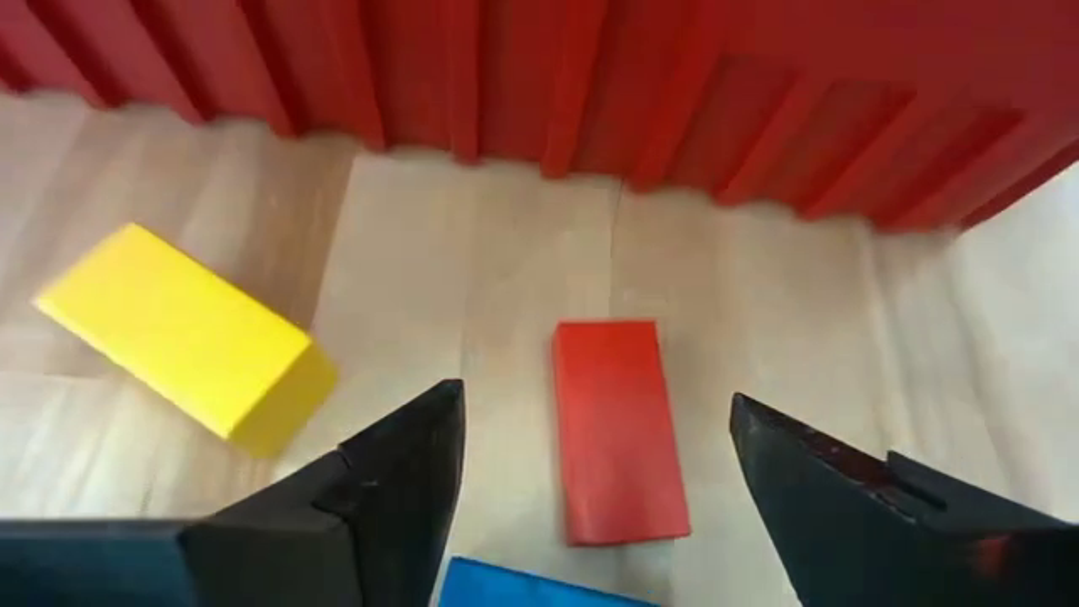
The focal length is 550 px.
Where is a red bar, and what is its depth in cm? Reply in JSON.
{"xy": [616, 429], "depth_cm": 14.8}
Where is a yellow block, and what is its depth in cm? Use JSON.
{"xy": [182, 338], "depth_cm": 13.1}
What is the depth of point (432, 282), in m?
0.18
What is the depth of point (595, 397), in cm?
15.2
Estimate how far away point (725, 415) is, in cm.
16.7
